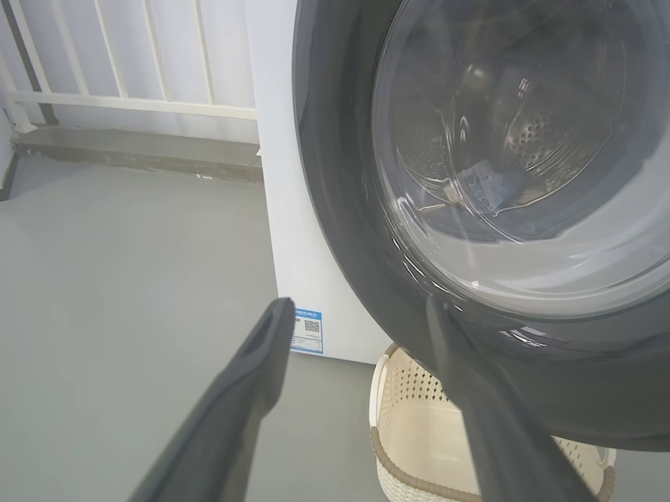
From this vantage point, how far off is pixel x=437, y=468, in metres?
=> Around 0.499 m
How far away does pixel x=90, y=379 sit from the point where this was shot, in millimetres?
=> Around 612 mm
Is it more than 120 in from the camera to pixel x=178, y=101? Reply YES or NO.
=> NO
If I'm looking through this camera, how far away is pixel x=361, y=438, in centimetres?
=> Around 54.1 cm
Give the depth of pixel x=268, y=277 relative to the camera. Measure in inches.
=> Around 33.5 in
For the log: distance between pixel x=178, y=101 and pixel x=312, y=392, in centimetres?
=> Around 109.6 cm
